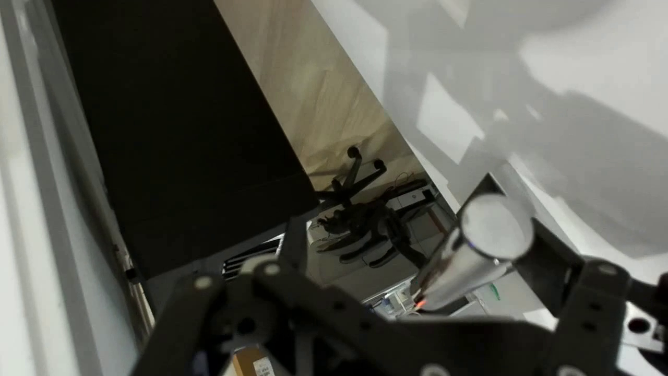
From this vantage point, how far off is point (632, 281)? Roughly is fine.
about 11 cm

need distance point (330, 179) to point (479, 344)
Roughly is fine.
about 226 cm

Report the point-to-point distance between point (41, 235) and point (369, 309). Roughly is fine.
about 23 cm

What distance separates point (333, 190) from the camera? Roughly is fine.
about 232 cm

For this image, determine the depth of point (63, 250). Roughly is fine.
about 25 cm

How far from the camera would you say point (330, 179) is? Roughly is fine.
about 234 cm

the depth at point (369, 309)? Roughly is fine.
about 9 cm

